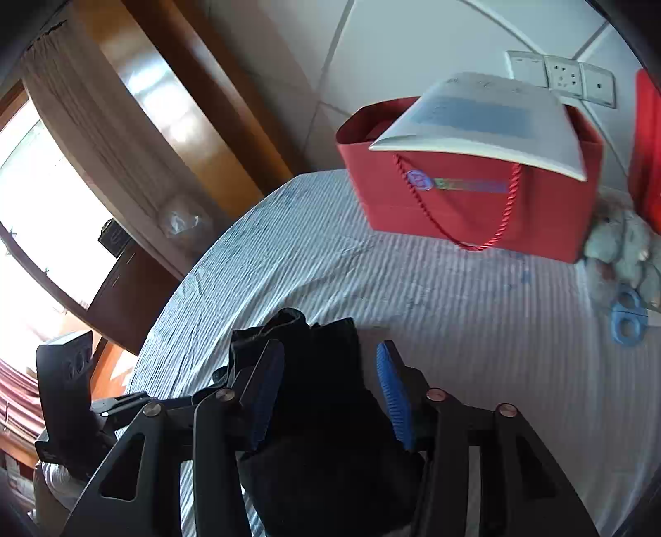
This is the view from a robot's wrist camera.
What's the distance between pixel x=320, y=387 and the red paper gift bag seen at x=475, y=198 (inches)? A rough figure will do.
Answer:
around 9 inches
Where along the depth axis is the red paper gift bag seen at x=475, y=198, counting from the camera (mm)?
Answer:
around 196 millimetres
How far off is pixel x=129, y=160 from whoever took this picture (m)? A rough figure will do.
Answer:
around 0.90 metres
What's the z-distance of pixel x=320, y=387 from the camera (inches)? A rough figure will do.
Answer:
around 9 inches
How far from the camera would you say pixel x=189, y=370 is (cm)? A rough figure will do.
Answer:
around 34 centimetres
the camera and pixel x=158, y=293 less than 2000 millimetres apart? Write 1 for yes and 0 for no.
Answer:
1
